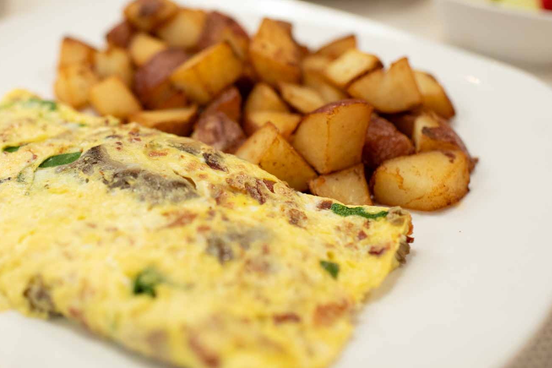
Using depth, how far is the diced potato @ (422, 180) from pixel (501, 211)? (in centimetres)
2.6 centimetres
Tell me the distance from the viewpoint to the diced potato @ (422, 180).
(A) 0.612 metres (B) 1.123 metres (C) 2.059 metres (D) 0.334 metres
(D)
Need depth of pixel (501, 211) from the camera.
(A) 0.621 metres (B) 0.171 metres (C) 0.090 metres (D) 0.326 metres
(D)
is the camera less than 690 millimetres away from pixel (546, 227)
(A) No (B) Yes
(B)
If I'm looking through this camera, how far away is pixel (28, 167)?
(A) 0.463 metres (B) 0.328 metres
(B)
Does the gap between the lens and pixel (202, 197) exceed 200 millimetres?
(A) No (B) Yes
(B)
